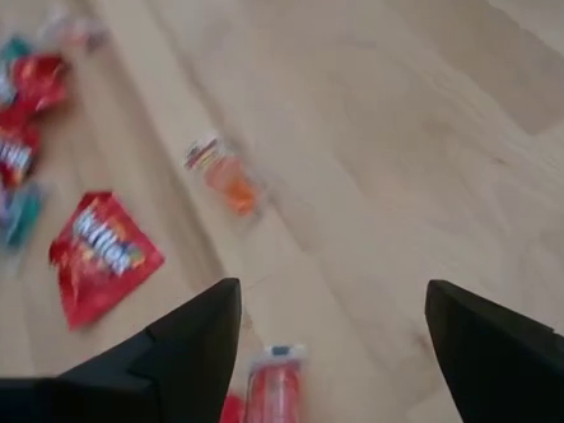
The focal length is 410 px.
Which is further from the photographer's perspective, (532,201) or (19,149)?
(19,149)

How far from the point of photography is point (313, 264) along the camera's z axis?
0.233 meters

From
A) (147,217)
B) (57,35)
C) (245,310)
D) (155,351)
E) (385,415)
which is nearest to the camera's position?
(155,351)

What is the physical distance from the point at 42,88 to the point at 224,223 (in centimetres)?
20.3

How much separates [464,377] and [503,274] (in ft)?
0.447

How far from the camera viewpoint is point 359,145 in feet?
0.833

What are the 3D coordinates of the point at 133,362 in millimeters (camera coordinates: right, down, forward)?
(-22, 23, 62)

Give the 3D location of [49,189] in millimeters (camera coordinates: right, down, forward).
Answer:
(-179, -17, 321)

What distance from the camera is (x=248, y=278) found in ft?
0.793

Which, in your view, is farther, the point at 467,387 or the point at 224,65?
the point at 224,65

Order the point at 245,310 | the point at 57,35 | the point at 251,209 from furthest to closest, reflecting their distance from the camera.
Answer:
the point at 57,35 → the point at 251,209 → the point at 245,310

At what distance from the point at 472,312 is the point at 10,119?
0.381 m

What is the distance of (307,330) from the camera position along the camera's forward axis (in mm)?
220

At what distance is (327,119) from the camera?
0.883ft

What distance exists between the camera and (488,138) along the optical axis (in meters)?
0.231

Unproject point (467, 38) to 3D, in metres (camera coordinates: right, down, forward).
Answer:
(0.119, -0.110, 0.260)

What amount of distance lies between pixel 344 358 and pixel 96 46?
339 millimetres

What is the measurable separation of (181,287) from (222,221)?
0.048m

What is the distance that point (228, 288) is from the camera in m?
0.096

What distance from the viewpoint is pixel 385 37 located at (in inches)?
11.06

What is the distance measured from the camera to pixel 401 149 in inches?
9.62

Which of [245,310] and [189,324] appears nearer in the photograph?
[189,324]

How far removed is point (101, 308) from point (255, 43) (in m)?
0.217
